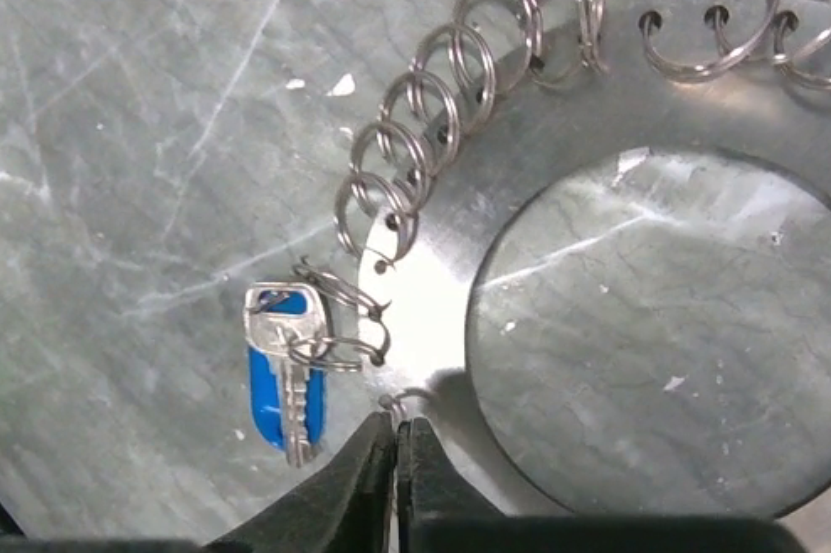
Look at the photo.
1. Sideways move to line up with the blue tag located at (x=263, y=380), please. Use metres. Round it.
left 0.04 metres
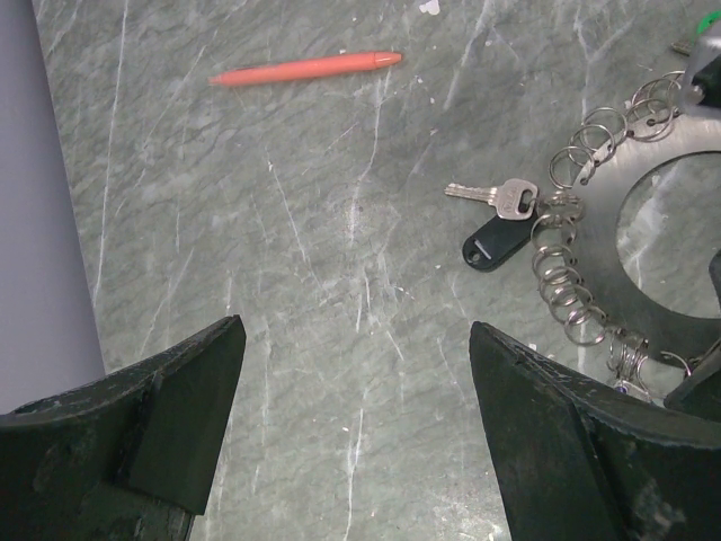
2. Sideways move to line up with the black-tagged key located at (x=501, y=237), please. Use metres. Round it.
right 0.08 metres
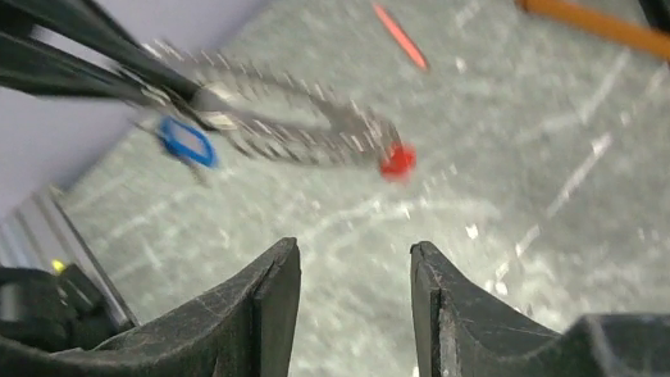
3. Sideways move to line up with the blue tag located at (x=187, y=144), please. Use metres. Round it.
left 0.09 metres
